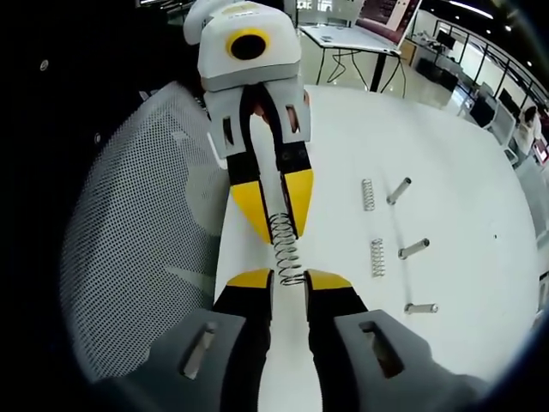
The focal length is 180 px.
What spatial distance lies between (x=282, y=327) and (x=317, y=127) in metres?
0.362

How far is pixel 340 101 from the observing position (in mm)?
427

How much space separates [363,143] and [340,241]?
219 mm

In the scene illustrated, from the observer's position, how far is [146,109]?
15.7cm

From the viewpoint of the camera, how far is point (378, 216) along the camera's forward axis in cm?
24.6

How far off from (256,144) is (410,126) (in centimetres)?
41.1

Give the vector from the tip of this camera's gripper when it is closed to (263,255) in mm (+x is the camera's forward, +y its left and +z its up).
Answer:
(100, 27, -10)

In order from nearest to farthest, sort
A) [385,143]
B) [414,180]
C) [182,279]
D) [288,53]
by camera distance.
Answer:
[288,53] < [182,279] < [414,180] < [385,143]

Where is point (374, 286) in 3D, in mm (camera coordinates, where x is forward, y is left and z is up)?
(191, -118, -110)

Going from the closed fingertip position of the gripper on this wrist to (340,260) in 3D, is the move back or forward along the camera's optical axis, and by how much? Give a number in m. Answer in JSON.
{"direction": "forward", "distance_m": 0.089}

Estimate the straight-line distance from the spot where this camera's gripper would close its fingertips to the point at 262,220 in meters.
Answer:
0.050

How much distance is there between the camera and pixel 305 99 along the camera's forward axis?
0.132 meters

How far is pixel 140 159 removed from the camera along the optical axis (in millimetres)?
159

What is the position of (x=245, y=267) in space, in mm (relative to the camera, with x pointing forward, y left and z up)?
(216, 45, -86)

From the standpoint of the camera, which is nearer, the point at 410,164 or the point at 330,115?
the point at 410,164

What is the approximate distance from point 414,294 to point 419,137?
0.381 m

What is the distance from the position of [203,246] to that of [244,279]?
171 millimetres

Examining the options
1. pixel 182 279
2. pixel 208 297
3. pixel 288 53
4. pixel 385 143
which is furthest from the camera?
pixel 385 143

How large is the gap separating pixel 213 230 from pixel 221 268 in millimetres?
68

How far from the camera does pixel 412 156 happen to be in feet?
1.043

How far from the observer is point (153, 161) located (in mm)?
176

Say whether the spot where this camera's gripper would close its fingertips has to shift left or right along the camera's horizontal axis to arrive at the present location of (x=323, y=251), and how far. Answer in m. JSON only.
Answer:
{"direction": "right", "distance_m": 0.050}

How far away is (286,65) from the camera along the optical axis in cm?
10.9

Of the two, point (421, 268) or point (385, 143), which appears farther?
point (385, 143)

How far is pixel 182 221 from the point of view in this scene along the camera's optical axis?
0.693 ft

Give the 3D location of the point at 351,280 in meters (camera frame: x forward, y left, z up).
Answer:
(0.199, -0.087, -0.101)
